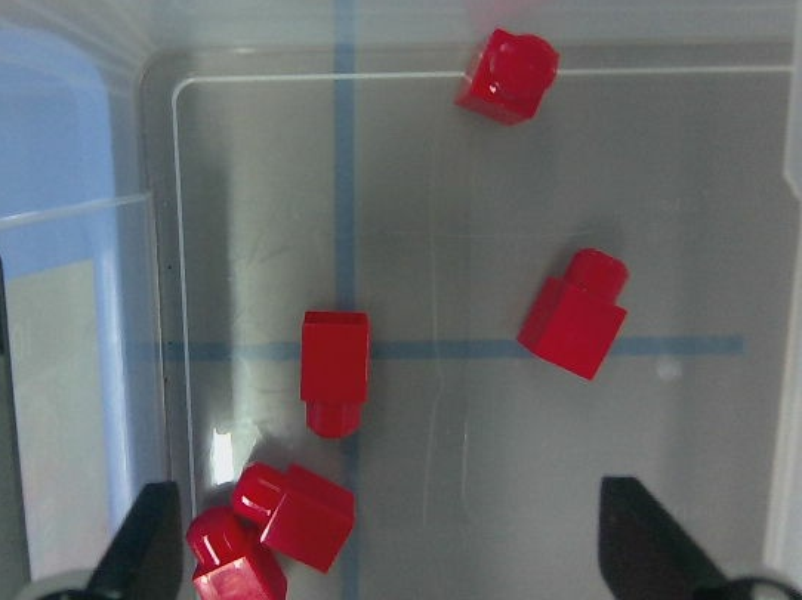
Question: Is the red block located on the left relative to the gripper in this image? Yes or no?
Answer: yes

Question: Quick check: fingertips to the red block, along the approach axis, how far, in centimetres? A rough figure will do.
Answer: To be level with the red block, the gripper must still advance 16 cm.

